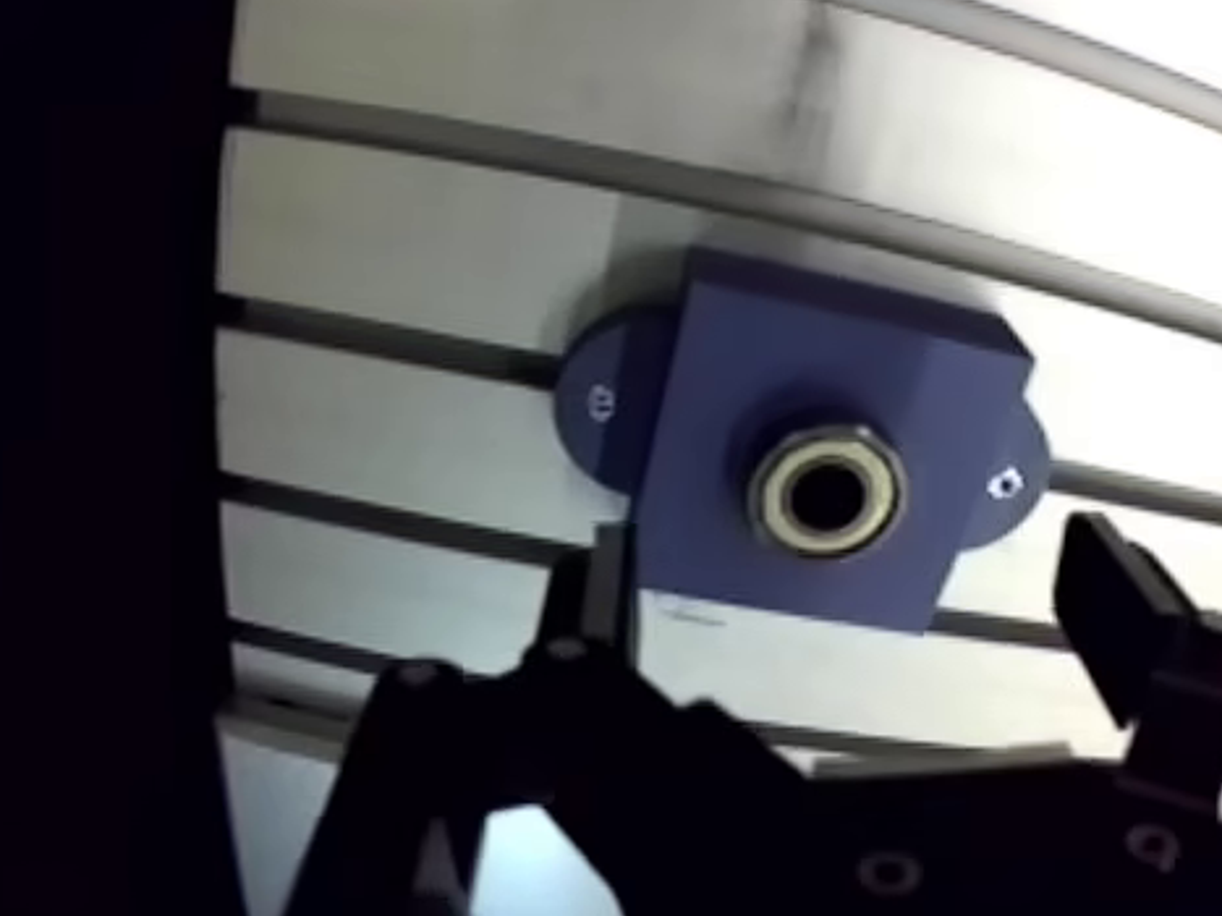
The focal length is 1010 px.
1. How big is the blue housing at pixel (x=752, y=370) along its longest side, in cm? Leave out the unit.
11.8
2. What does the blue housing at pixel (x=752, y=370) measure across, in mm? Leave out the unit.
78
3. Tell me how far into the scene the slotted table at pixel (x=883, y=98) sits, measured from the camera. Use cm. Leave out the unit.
19.9
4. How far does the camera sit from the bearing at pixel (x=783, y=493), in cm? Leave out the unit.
20.7
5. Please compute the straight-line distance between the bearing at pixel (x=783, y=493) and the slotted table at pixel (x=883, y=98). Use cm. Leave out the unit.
8.6
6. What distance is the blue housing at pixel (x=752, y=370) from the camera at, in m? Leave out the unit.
0.202
